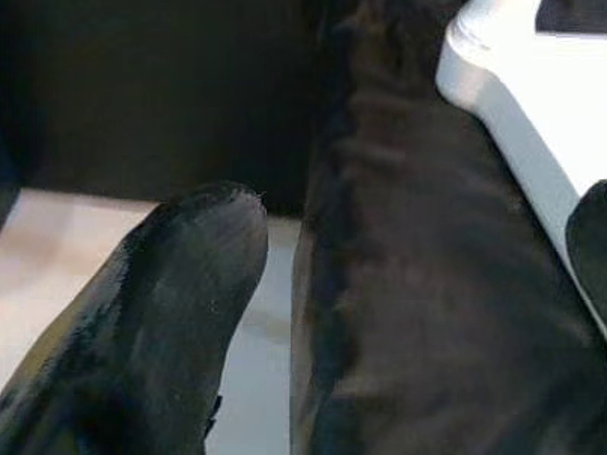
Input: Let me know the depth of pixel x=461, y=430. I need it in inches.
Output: I'd estimate 8.5 inches.
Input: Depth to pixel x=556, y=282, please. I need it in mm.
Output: About 264 millimetres.
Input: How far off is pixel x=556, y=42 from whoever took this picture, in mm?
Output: 379 millimetres or so.
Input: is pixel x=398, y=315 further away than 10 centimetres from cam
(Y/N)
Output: Y
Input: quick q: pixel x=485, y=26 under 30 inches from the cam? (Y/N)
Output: Y
